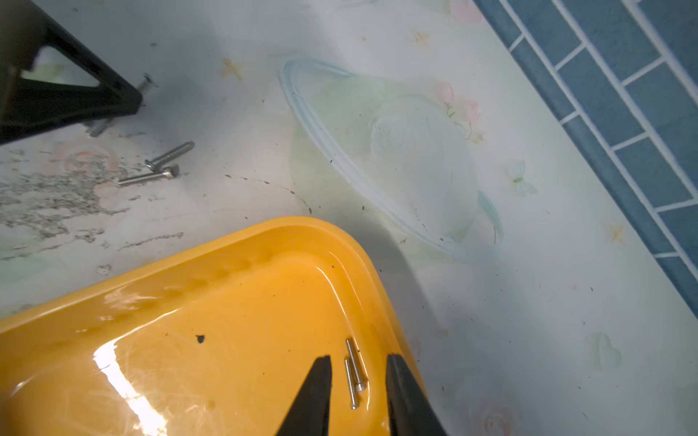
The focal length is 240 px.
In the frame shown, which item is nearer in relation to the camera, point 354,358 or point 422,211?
point 354,358

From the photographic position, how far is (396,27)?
0.988 feet

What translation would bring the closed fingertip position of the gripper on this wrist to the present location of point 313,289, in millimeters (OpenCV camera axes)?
(-32, -2, 107)

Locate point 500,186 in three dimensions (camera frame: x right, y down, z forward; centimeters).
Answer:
(17.2, -4.3, 28.6)

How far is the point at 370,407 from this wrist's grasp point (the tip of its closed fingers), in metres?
0.129

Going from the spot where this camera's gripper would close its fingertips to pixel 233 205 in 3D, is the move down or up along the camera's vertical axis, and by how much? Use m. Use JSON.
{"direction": "up", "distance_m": 0.066}

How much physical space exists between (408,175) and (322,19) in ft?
0.625

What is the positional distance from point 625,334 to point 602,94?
277mm

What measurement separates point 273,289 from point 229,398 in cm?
7.3

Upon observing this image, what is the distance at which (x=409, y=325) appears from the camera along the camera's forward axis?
0.219 meters

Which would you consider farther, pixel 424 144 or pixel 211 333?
pixel 424 144

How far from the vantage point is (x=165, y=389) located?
16.3cm

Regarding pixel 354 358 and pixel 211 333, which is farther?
pixel 354 358

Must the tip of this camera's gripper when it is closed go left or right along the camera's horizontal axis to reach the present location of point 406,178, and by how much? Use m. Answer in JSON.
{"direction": "right", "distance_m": 0.056}

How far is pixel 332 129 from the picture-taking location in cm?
24.4

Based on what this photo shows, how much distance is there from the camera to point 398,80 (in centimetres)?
28.2

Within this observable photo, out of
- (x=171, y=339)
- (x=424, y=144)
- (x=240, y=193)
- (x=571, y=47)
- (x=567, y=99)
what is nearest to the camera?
(x=171, y=339)

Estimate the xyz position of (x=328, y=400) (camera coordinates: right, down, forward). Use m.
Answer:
(-0.008, 0.057, 0.086)

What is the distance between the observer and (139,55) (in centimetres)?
21.0

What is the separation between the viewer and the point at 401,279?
0.744 feet

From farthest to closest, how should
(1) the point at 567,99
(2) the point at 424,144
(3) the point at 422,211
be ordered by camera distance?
1. (1) the point at 567,99
2. (2) the point at 424,144
3. (3) the point at 422,211

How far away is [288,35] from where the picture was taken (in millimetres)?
256

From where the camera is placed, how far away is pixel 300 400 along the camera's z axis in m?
0.070

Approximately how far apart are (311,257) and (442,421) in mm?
170

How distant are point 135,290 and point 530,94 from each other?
469 mm

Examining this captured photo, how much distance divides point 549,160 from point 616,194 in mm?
130

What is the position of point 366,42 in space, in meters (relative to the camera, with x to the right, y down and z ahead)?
(0.017, -0.198, 0.283)
